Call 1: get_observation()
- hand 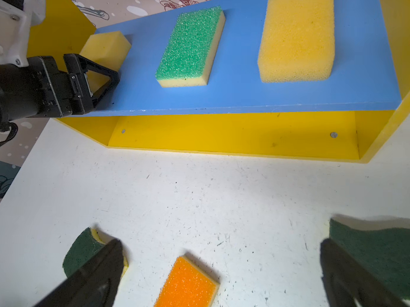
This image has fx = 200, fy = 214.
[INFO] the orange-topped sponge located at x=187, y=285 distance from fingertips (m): 0.232
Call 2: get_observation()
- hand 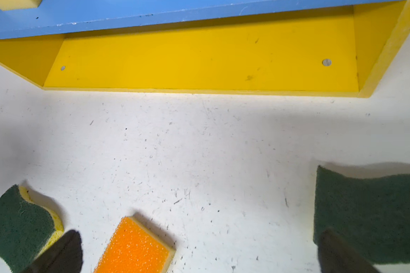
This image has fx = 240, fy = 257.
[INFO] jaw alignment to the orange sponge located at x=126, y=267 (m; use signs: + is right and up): -0.075, -0.167
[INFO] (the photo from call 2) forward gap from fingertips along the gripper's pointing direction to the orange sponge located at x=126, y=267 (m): 0.090
